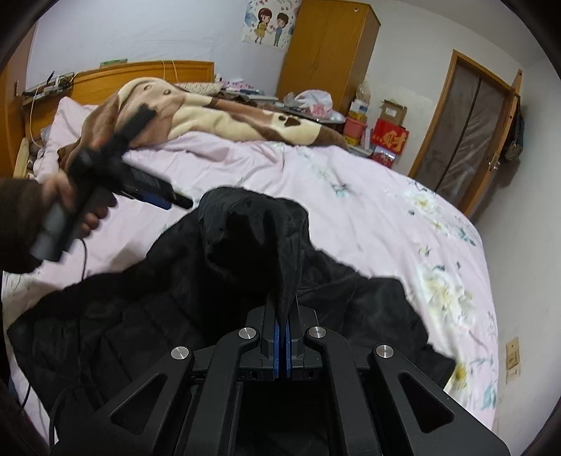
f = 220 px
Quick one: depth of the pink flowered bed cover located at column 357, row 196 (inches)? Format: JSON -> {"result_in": 24}
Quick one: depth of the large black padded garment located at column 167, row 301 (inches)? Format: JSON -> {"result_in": 10}
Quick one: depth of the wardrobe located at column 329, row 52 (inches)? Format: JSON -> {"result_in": 60}
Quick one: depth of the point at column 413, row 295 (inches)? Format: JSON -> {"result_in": 14}
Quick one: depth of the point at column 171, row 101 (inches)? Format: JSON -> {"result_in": 24}
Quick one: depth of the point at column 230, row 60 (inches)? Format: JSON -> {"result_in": 54}
